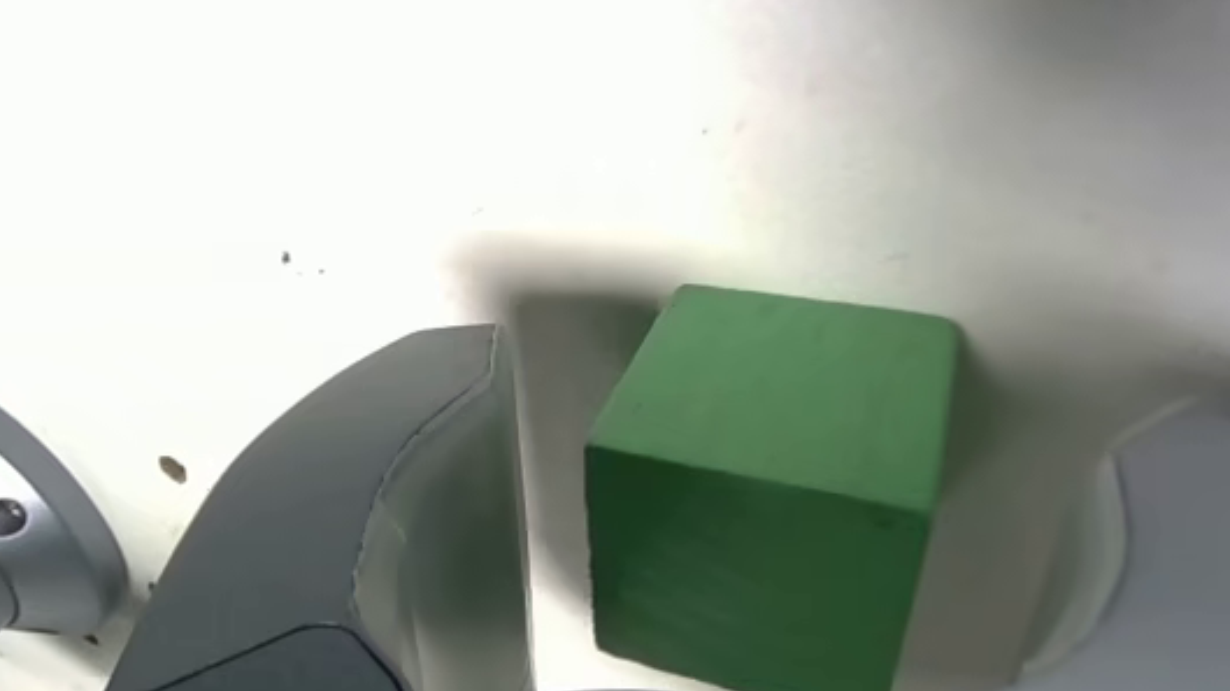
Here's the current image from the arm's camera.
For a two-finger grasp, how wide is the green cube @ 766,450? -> Around 39 mm
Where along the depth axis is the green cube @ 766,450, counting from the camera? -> Around 106 mm
